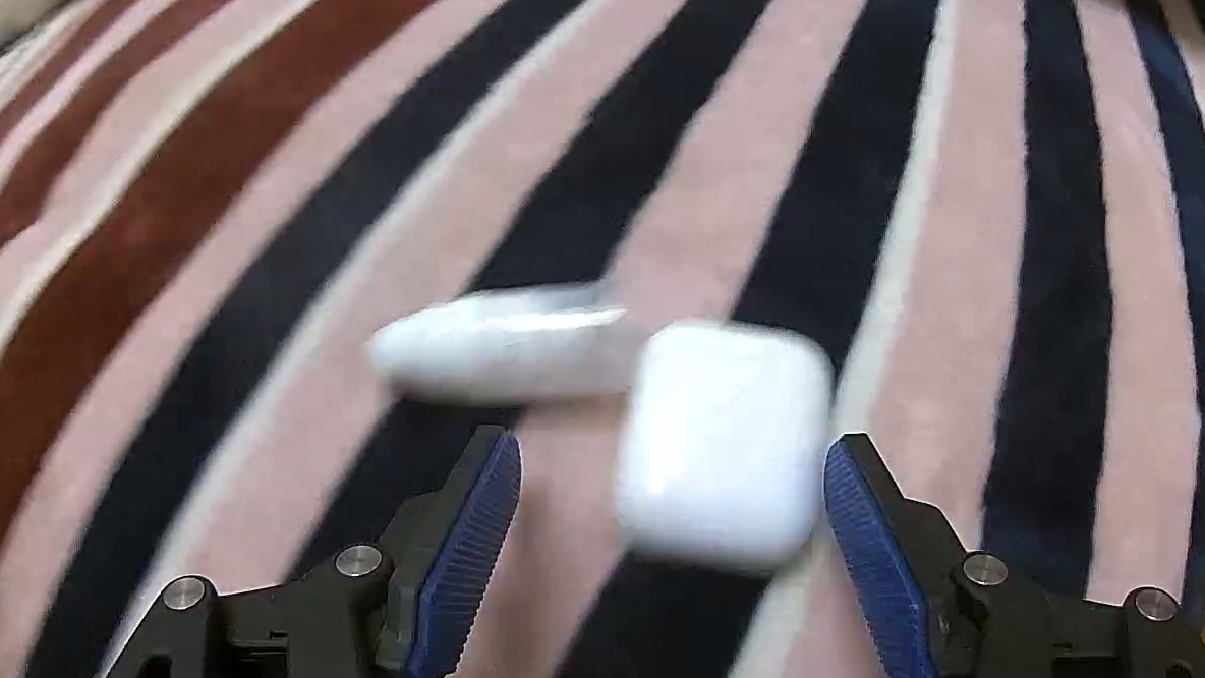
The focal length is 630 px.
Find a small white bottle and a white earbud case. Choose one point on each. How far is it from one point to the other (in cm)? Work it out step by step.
Small white bottle: at (499, 348), depth ~ 13.2 cm
White earbud case: at (723, 445), depth ~ 12.1 cm
Offset in the image plane ~ 5.1 cm
Depth offset = 13.2 - 12.1 = 1.1 cm
Distance = sqrt(offset in the image plane**2 + depth offset**2) = sqrt(5.1**2 + 1.1**2) = 5.2 cm
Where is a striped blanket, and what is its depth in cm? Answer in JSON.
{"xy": [768, 99], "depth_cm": 19.7}
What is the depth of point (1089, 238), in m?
0.163
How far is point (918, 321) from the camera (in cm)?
14.9
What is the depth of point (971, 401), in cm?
13.6
